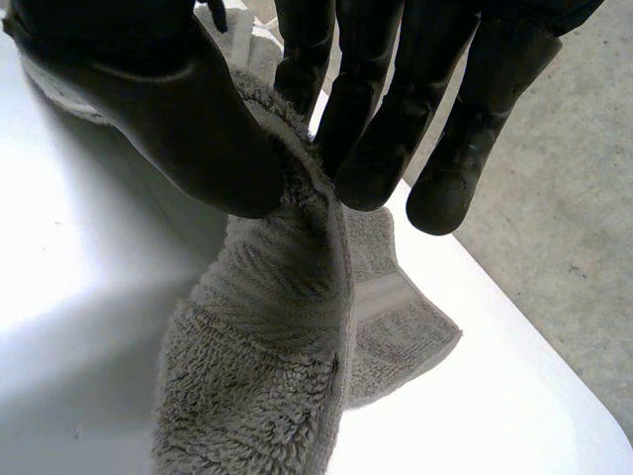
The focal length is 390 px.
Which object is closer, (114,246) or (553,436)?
(114,246)

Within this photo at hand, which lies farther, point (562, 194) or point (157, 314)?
point (562, 194)

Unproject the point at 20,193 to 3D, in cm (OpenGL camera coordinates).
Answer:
(-15.2, 2.1, -20.1)

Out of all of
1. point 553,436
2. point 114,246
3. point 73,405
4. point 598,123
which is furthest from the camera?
point 598,123

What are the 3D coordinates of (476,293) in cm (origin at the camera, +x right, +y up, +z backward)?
(24.4, -8.9, -58.2)

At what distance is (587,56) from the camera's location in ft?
1.842

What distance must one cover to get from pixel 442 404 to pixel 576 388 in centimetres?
39.8

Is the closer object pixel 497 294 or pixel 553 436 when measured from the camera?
pixel 553 436

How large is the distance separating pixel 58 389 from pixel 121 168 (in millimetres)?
146

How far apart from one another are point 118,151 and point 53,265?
0.345ft

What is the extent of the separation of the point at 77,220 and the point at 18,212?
0.086ft

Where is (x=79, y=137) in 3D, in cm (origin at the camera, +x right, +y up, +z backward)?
(-15.2, 6.3, -25.2)

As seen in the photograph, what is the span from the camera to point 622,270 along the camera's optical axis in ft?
1.892

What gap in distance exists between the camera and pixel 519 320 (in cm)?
62.9

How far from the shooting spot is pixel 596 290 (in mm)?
597

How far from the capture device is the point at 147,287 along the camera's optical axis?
8.21 inches

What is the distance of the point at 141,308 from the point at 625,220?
0.661 m

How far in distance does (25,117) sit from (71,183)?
59mm

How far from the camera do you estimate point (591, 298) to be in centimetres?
60.2

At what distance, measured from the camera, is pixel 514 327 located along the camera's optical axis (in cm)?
59.2

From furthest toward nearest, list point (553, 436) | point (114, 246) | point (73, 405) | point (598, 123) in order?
point (598, 123) → point (553, 436) → point (114, 246) → point (73, 405)

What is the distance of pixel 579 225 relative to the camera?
0.597 m

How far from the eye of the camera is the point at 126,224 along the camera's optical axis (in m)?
0.226
